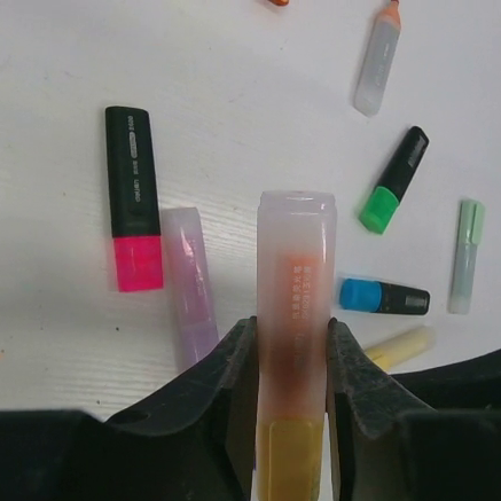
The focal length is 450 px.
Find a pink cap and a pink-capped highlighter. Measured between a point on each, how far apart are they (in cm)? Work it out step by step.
Pink cap: pixel (139, 263), depth ≈ 25.8 cm
Pink-capped highlighter: pixel (131, 165), depth ≈ 25.2 cm
Offset across the image ≈ 5.5 cm
Depth offset = 25.8 - 25.2 = 0.6 cm
Distance = √(offset across the image² + depth offset²) = √(5.5² + 0.6²) = 5.5 cm
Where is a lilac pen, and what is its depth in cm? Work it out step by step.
Pixel: (179, 224)
Edges: (172, 291), (210, 286)
Size in the image = √((210 - 172)² + (291 - 286)²) = 38 px
True size ≈ 2.3 cm
Distance = focal length × true size / size in the image = 450 × 2.3 / 38 = 27.2 cm
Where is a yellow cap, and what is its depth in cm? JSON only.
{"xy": [408, 344], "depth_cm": 41.4}
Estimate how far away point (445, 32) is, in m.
0.421
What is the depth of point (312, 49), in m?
0.333
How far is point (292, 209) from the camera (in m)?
0.132
